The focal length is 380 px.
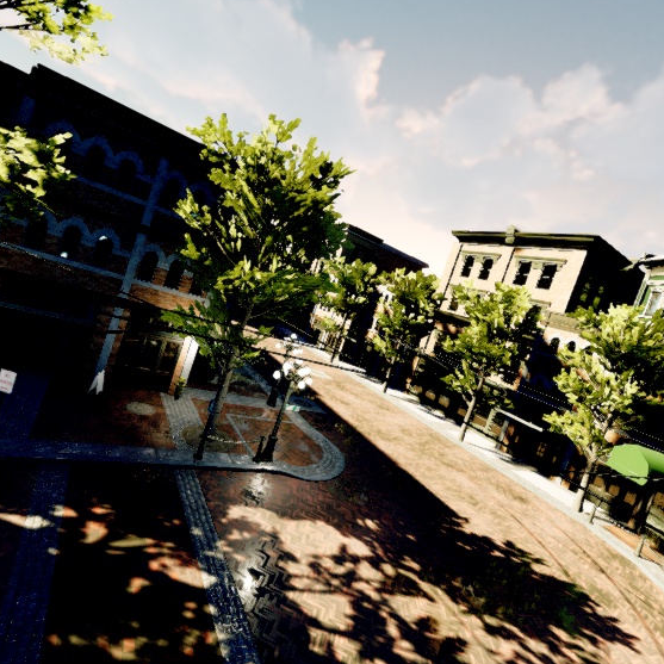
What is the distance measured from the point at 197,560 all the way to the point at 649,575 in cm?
1693

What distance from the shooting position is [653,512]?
18759 millimetres

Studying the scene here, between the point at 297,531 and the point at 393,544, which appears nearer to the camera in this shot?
the point at 297,531

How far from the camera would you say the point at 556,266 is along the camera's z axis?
2640cm

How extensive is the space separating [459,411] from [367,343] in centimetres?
1153

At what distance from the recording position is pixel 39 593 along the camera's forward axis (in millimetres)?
6208

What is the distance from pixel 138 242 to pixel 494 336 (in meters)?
20.6

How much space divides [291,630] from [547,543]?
39.3 ft

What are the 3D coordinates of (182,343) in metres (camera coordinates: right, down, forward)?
(-6.09, 0.46, 15.42)

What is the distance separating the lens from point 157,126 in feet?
42.3

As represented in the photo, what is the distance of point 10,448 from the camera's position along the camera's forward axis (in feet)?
29.7

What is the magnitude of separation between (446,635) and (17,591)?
26.8 feet

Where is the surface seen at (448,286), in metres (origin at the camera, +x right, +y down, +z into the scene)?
(10.13, -4.01, 33.35)

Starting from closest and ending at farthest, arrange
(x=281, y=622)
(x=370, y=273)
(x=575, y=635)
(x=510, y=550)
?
(x=281, y=622), (x=575, y=635), (x=510, y=550), (x=370, y=273)

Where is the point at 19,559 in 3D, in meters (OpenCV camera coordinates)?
(-5.42, 3.94, 6.62)

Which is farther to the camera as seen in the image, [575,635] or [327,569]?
[575,635]

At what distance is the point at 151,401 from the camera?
14.5 m

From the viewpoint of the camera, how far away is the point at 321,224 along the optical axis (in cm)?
1108

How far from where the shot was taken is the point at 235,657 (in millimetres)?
6375

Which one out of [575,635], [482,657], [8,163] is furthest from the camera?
[575,635]

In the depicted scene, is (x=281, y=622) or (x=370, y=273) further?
(x=370, y=273)

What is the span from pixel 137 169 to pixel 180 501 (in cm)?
1096

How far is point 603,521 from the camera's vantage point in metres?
19.0
